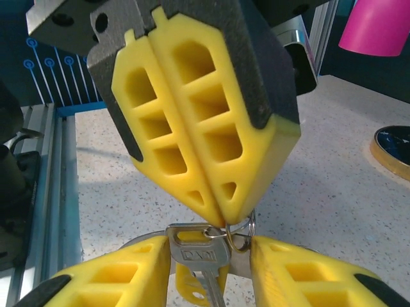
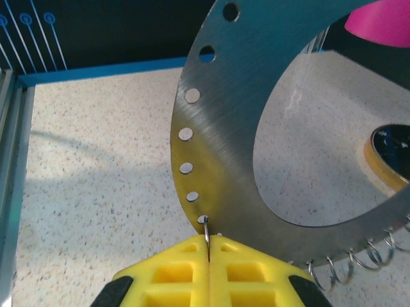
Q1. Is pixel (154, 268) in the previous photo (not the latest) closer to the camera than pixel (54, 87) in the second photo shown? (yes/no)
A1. Yes

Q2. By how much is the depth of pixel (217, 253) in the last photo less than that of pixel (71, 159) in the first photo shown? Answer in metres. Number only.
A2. 0.314

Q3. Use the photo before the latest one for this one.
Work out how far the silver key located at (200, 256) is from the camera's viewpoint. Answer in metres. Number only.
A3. 0.094

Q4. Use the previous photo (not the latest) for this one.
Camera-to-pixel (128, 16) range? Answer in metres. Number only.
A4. 0.066

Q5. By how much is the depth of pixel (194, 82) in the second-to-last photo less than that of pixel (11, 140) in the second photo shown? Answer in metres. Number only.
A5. 0.280

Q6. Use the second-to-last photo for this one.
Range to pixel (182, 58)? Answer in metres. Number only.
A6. 0.065

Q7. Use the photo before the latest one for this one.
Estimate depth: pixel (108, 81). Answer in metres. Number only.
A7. 0.074

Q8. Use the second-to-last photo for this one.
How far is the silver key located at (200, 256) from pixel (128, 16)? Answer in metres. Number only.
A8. 0.082

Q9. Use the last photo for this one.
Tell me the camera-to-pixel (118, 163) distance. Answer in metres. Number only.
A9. 0.315

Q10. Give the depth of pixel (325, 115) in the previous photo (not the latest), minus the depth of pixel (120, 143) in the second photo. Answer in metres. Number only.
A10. 0.173

